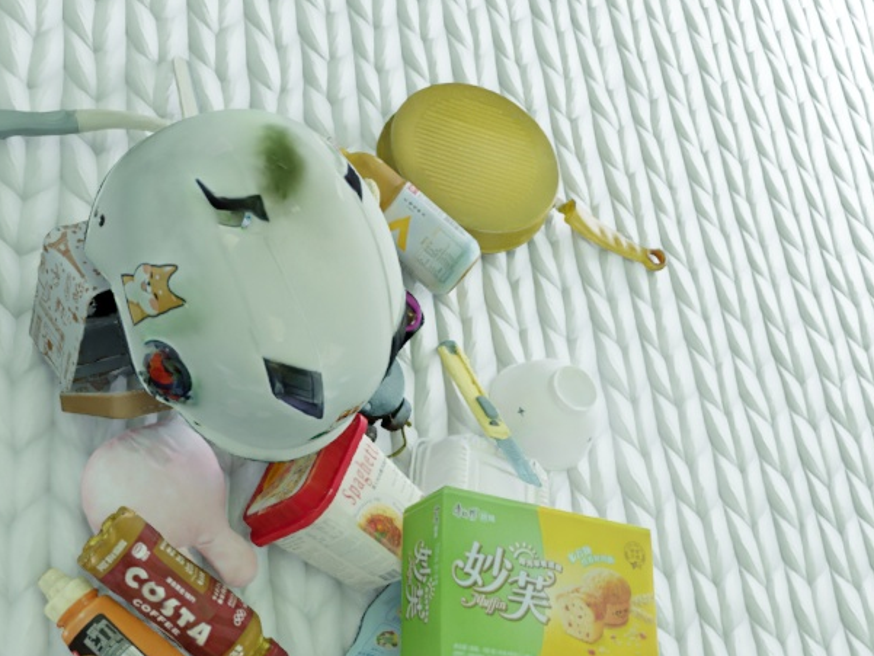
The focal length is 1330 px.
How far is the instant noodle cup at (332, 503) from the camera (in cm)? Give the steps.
Opposite edges: (245, 506), (400, 575)
Actual size across the view ≈ 14.1 cm
Size in the image = sqrt((400 - 245)^2 + (575 - 506)^2) = 170 px
Depth = focal length * actual size / size in the image = 1330 * 14.1 / 170 = 110.3 cm
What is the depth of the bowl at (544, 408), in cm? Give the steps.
Opposite edges: (488, 396), (601, 396)
Actual size across the view ≈ 10.9 cm
Size in the image = 601 - 488 = 113 px
Depth = focal length * actual size / size in the image = 1330 * 10.9 / 113 = 128.3 cm
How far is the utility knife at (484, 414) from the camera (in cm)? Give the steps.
Opposite edges: (441, 341), (533, 486)
Actual size across the view ≈ 15.9 cm
Size in the image = sqrt((533 - 441)^2 + (486 - 341)^2) = 172 px
Depth = focal length * actual size / size in the image = 1330 * 15.9 / 172 = 122.9 cm
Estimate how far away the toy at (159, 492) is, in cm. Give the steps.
Opposite edges: (80, 478), (257, 550)
Actual size across the view ≈ 15.2 cm
Size in the image = sqrt((257 - 80)^2 + (550 - 478)^2) = 191 px
Depth = focal length * actual size / size in the image = 1330 * 15.2 / 191 = 105.8 cm
